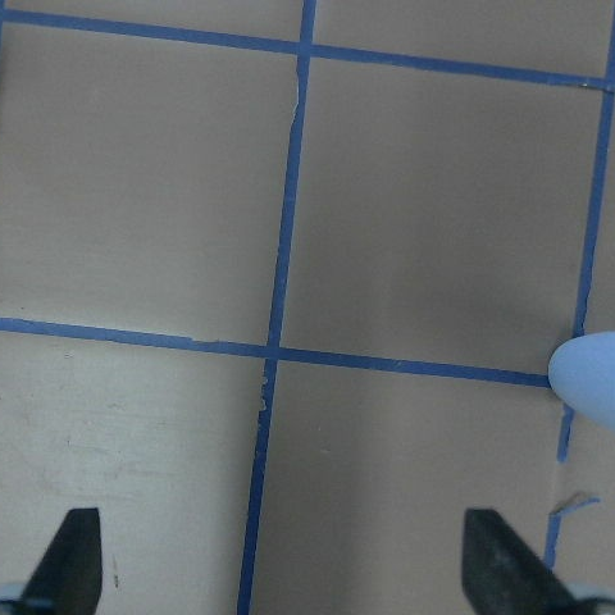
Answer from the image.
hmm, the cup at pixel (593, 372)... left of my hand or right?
Right.
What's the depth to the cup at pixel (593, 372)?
0.403 meters.
